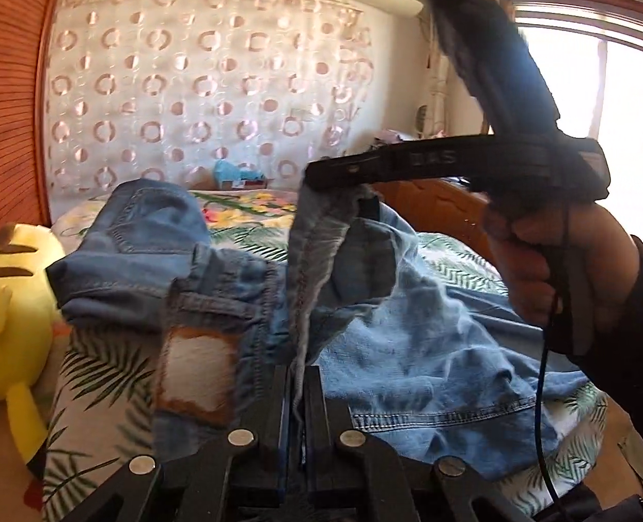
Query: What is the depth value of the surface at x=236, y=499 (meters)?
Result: The depth is 0.054m.
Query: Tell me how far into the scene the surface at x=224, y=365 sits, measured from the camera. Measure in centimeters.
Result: It's roughly 19.2cm from the lens.
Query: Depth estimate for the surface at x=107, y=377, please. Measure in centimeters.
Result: Estimated at 19.2cm.
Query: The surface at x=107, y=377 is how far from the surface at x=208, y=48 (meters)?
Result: My estimate is 1.943m.
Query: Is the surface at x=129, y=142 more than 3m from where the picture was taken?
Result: no
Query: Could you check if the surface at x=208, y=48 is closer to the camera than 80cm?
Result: no
